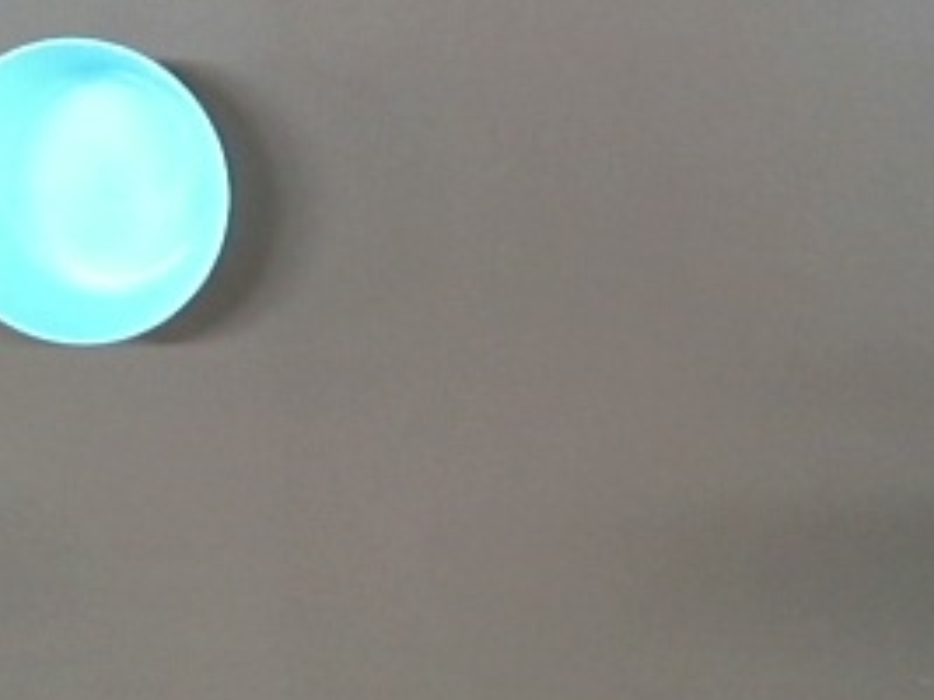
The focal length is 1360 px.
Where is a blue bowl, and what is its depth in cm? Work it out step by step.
Position in the image: (78, 169)
Edges: (78, 40), (78, 344)
Span in the image = 344 - 40 = 304 px
Actual span ≈ 12.0 cm
Distance = focal length × actual span / span in the image = 1360 × 12.0 / 304 = 53.7 cm
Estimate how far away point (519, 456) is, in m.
0.57
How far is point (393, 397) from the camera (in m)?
0.57
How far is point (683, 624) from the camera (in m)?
0.57
